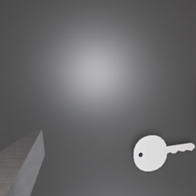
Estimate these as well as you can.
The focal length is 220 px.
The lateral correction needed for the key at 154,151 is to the right.
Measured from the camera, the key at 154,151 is 17.1 centimetres away.
